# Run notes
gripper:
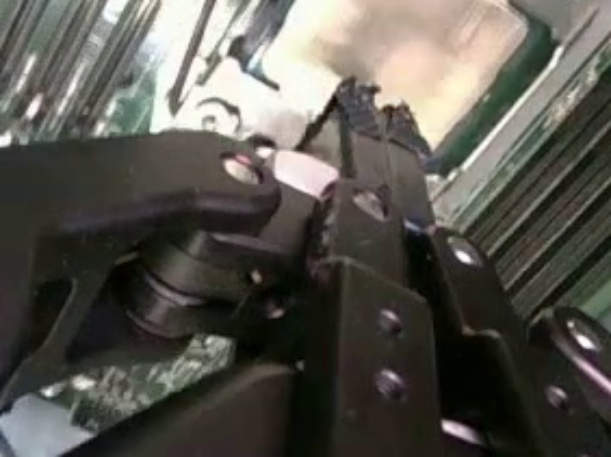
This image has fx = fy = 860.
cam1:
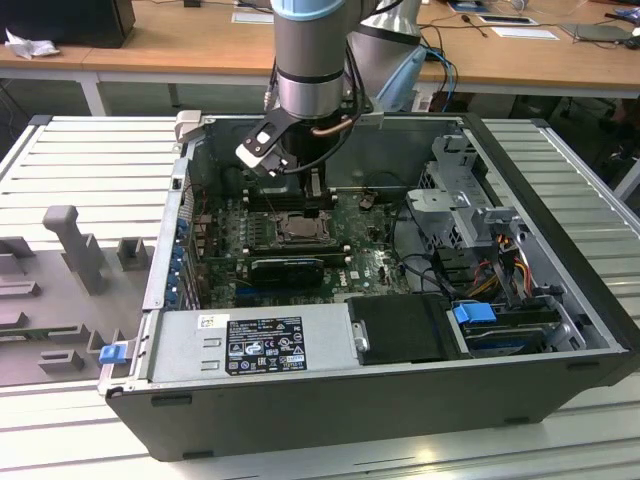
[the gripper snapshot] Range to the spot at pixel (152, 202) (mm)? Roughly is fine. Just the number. 98
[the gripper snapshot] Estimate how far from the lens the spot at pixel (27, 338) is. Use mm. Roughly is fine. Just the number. 72
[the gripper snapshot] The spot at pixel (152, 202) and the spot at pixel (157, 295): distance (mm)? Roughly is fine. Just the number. 15
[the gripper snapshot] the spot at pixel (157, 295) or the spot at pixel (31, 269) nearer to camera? spot at pixel (31, 269)
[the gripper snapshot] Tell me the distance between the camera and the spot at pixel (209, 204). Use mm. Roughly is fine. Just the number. 106
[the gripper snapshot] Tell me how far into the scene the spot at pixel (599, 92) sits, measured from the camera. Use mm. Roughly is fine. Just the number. 184
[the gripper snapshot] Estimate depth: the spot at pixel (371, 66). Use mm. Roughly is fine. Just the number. 175
